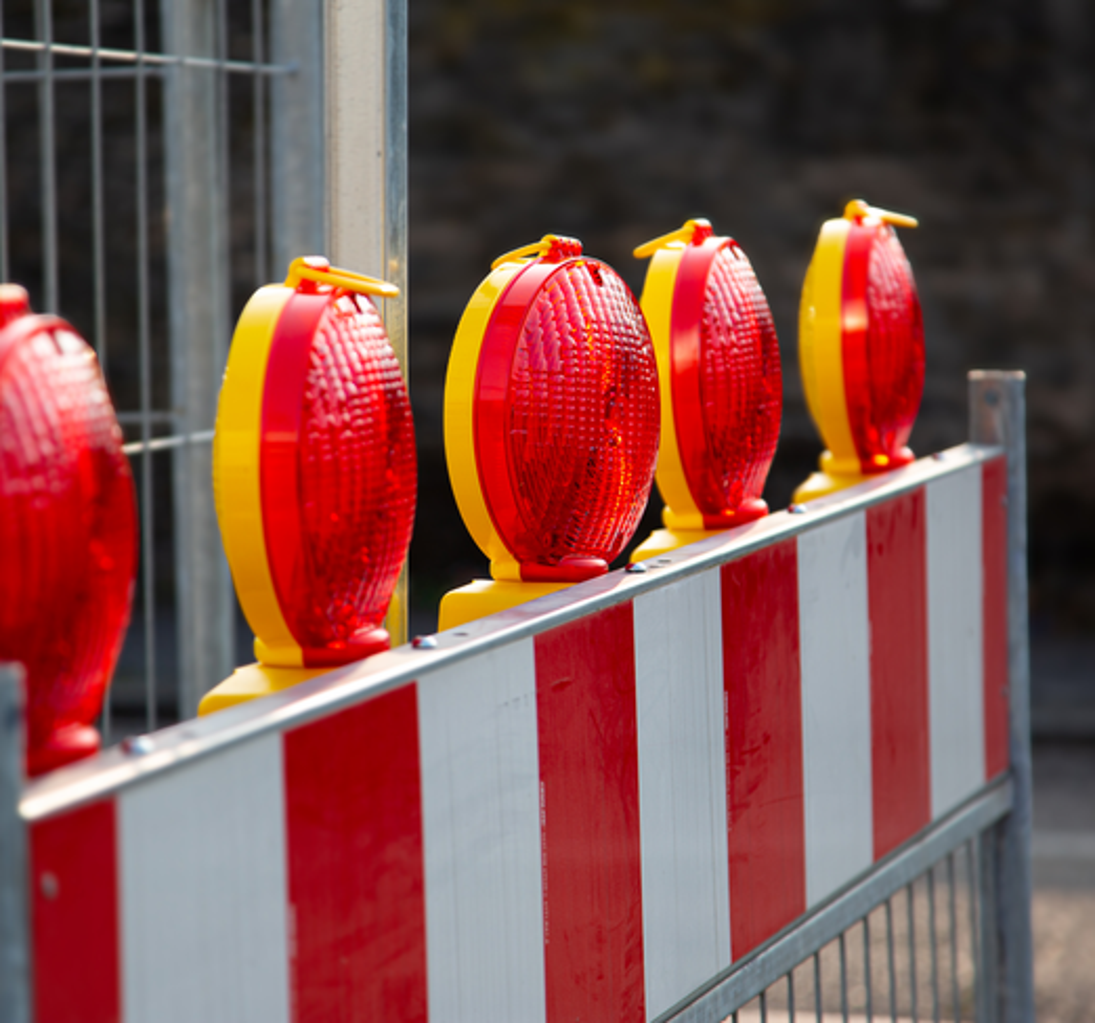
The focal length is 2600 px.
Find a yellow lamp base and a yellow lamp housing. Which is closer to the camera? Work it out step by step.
Yellow lamp base: at (489, 600), depth ≈ 142.6 cm
Yellow lamp housing: at (313, 474), depth ≈ 125.2 cm
Comparison: 125.2 < 142.6
Closer: yellow lamp housing
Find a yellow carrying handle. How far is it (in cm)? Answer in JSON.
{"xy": [336, 277], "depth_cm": 130.2}
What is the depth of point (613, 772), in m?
1.38
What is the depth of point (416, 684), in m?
1.22
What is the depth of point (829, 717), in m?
1.63
